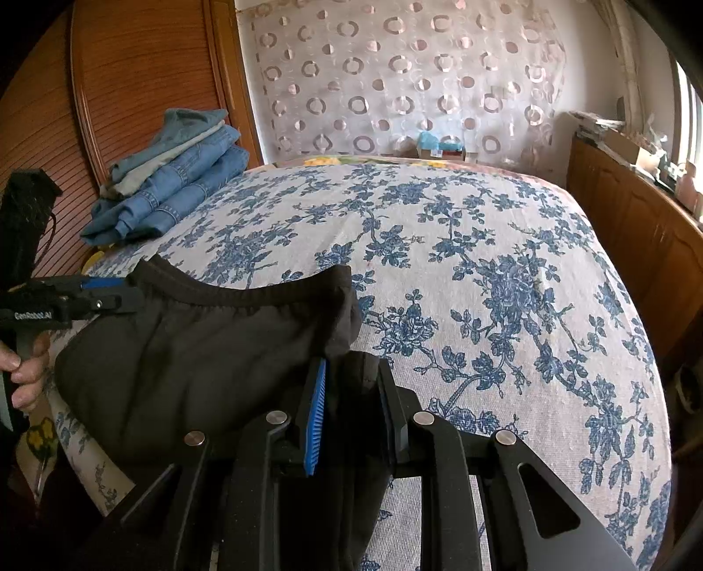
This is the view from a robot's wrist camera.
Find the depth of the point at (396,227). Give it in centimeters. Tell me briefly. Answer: Roughly 23.9 centimeters.
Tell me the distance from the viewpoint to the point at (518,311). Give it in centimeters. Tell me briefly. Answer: Depth: 15.7 centimeters.
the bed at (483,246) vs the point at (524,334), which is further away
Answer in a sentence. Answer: The bed at (483,246), it's more distant.
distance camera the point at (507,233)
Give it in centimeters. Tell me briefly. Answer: Estimated at 21.9 centimeters.
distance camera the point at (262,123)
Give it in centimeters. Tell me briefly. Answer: Maybe 185.7 centimeters.
